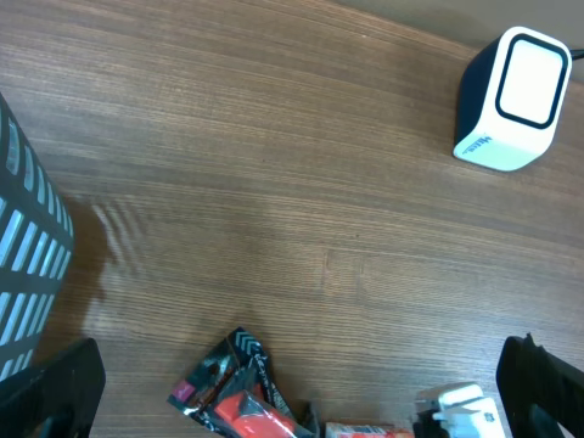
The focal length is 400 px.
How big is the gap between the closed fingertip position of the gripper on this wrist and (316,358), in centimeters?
27.4

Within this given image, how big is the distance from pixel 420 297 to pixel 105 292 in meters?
0.288

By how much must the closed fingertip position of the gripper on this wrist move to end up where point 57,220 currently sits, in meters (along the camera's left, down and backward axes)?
(0.140, -0.033, -0.141)

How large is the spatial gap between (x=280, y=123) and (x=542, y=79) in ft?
0.879

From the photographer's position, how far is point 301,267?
0.367 meters

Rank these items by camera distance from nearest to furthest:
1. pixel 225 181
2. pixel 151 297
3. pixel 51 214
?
pixel 51 214 → pixel 151 297 → pixel 225 181

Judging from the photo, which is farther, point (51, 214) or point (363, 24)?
point (363, 24)

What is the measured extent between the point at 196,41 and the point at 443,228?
0.316 metres

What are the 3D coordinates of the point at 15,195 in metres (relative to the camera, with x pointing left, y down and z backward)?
(0.112, -0.010, -0.161)

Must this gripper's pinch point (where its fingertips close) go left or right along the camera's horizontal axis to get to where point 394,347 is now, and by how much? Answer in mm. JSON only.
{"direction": "right", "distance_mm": 96}

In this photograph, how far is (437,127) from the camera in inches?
17.33

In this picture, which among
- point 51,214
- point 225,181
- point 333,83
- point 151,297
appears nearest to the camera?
point 51,214

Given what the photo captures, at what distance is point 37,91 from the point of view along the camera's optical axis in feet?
1.134

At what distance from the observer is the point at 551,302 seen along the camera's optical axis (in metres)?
0.426

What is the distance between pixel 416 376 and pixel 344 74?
1.042ft

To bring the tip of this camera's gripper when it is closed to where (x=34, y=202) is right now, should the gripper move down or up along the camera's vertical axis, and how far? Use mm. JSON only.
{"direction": "up", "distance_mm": 42}

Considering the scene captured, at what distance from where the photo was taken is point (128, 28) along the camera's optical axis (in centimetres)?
37.9

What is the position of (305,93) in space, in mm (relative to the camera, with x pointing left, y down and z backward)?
(-15, -131, -410)

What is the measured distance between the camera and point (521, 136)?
0.390 meters

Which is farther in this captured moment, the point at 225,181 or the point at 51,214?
the point at 225,181

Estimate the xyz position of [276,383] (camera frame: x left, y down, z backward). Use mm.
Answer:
(13, 142, -339)

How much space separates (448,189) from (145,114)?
31.7cm

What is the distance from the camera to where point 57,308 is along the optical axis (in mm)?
313

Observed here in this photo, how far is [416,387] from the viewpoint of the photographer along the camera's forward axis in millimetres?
369

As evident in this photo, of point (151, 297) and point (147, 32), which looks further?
point (147, 32)

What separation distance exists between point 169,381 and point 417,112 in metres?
0.367

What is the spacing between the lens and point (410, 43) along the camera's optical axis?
458 millimetres
